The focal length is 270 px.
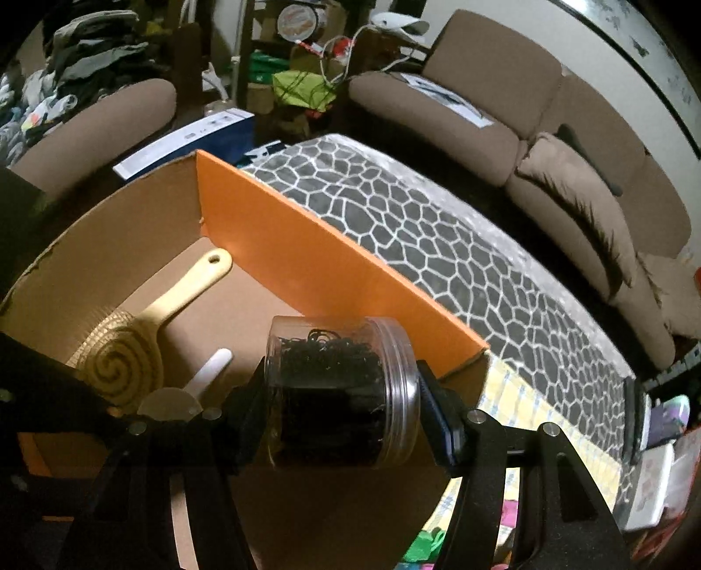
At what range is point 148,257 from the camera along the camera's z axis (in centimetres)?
18.7

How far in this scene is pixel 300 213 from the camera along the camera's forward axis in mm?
143

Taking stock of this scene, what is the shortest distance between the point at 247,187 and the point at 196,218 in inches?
3.64

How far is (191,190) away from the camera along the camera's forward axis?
0.189 meters

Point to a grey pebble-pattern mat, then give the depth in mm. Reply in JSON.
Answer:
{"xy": [460, 245], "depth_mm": 310}

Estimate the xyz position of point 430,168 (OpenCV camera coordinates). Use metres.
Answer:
(0.278, -0.396, 0.773)

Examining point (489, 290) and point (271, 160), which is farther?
point (271, 160)

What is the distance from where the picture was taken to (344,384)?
0.308 feet

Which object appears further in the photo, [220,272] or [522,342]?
[522,342]

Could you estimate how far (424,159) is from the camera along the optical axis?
76.6 centimetres

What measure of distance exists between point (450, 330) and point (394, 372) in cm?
4.7

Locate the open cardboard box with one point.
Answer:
(110,236)

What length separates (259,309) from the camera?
0.675 feet

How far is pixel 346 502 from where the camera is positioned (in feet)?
0.462

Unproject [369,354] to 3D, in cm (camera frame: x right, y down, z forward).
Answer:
(1.0, 2.5, 10.5)

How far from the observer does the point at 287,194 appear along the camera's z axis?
0.285 m

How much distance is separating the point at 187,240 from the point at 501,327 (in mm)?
332

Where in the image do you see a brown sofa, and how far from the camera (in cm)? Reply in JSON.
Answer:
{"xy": [526, 122], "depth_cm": 83.0}

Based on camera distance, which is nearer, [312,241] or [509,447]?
[509,447]

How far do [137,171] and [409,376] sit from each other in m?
0.659
